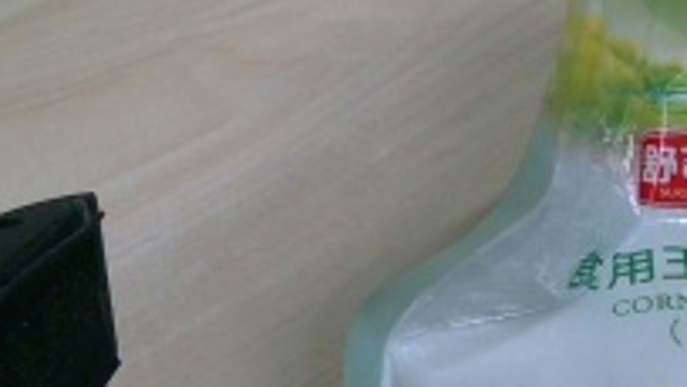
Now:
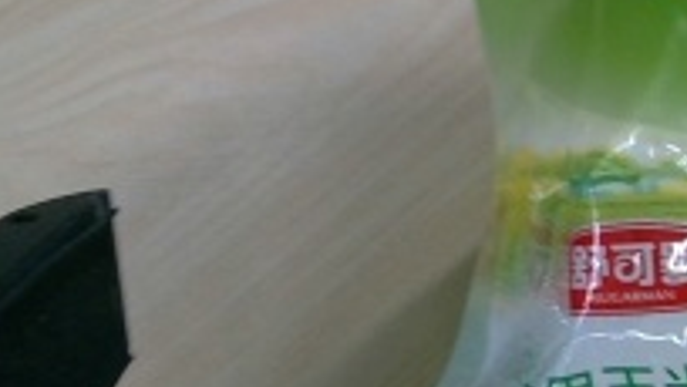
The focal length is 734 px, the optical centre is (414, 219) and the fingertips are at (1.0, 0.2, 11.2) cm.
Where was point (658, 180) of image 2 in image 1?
out of view
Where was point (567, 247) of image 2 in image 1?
[640, 146]
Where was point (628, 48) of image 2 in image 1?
out of view
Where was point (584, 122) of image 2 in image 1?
[662, 39]
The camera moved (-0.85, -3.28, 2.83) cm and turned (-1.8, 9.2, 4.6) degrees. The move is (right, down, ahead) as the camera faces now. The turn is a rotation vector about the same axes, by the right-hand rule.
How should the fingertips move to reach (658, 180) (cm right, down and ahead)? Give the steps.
Match in image 1: out of view, so can't triangulate
Depth ≈ 15.7 cm
Right of the camera = (x - centre x) × depth / focal length = (658 - 414) × 15.7 / 734 = 5.2 cm
Down from the camera = (y - centre y) × depth / focal length = (180 - 219) × 15.7 / 734 = -0.8 cm
Offset = (right, down, depth) - fingertips = (5.2, -0.8, 15.7) - (1.0, 0.2, 11.2) = (4.2, -1.0, 4.5) cm
Between the fingers? no
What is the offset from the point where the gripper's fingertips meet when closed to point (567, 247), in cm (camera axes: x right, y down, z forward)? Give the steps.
Match in image 1: (640, 146)
Lens distortion: small
Corrected for the turn = (640, 146) rotated by (1.8, -9.2, -4.6) degrees = (510, 113)
Disparity in y = 113 - 247 = -134 px
Pixels from centre = 113 - 219 = -106 px
Depth = (focal length × move down - pixels from centre × move ahead) / disparity = (734 × (-3.28) - (-106) × 2.83) / (-134) = (-2407.52 - (-299.98)) / (-134) = -2107.54 / (-134) = 15.7 cm
Right of the camera = (x - centre x) × depth / focal length = (567 - 414) × 15.7 / 734 = 3.3 cm
Down from the camera = (y - centre y) × depth / focal length = (247 - 219) × 15.7 / 734 = 0.6 cm
Offset = (right, down, depth) - fingertips = (3.3, 0.6, 15.7) - (1.0, 0.2, 11.2) = (2.3, 0.4, 4.5) cm
Between the fingers? no
